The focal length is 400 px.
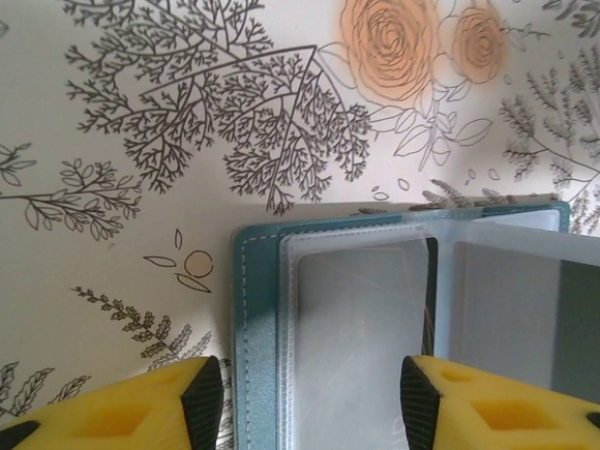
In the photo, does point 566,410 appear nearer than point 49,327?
Yes

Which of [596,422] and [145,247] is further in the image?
[145,247]

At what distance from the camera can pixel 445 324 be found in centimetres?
13.9

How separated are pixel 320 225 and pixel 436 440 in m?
0.061

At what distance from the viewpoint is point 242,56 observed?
103mm

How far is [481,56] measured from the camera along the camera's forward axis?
146 millimetres

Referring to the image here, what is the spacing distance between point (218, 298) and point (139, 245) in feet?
0.082

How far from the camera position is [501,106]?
0.155 metres

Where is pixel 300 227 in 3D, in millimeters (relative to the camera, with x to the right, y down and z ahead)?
(0, 1, 111)

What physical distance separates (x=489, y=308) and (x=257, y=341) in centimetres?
8.1

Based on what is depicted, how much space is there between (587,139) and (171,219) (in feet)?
0.638

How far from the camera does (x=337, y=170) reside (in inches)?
4.79

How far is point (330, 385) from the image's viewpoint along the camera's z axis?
117 millimetres

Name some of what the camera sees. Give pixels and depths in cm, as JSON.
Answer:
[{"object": "floral-printed table", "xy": [124, 133], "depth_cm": 9.2}]

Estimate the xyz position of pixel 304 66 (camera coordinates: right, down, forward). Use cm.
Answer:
(0.1, -4.4, 11.2)

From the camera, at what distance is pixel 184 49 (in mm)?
96

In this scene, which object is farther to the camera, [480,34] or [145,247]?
[480,34]

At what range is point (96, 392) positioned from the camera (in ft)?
0.236
